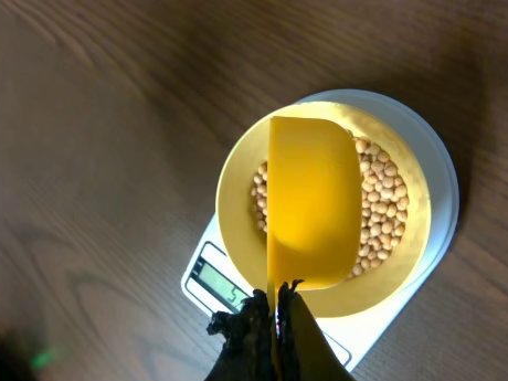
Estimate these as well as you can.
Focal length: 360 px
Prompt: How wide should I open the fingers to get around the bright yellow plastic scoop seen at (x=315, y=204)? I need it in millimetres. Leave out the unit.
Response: 31

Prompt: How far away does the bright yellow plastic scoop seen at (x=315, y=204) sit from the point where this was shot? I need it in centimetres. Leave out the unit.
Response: 11

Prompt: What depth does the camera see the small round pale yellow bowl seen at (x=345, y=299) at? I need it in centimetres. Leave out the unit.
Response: 21

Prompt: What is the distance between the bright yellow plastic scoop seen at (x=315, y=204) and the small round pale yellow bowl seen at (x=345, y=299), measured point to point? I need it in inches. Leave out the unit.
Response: 4

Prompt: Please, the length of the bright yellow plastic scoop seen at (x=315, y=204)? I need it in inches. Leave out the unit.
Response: 2

